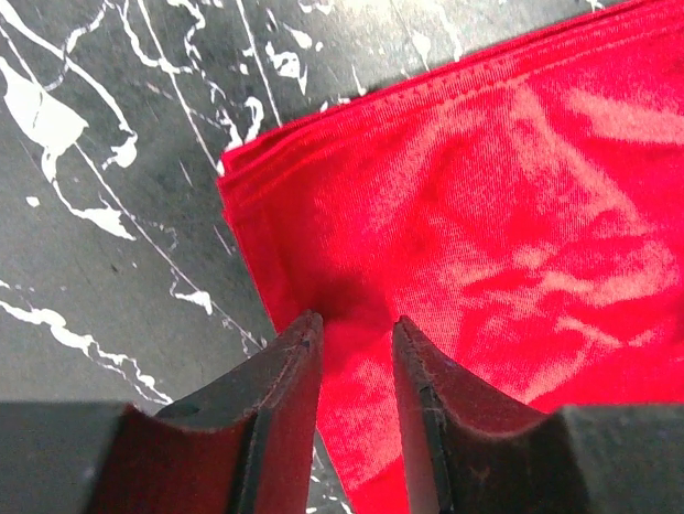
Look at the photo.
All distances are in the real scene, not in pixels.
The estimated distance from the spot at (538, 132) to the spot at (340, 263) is 6.9 cm.
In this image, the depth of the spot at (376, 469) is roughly 18.4 cm.
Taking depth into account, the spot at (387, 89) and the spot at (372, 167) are 2.1 cm apart.
